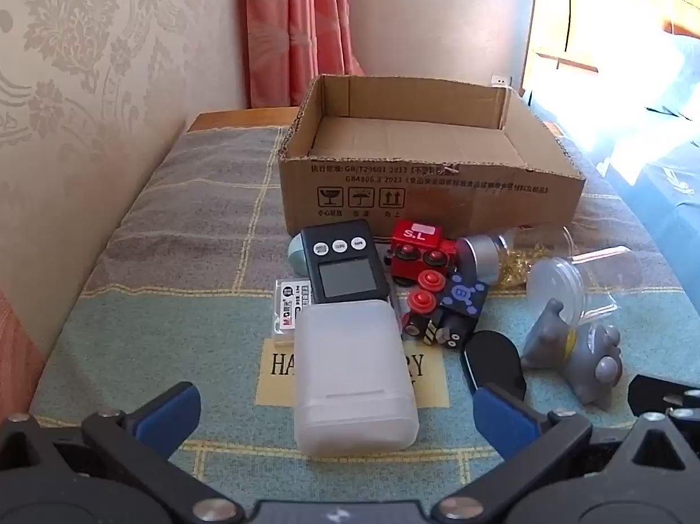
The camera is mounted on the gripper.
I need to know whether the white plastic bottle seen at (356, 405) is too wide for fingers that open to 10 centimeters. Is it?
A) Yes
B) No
B
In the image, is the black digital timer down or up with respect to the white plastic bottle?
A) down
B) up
B
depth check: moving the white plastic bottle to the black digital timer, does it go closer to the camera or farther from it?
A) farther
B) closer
A
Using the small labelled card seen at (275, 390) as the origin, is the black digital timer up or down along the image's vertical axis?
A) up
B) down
A
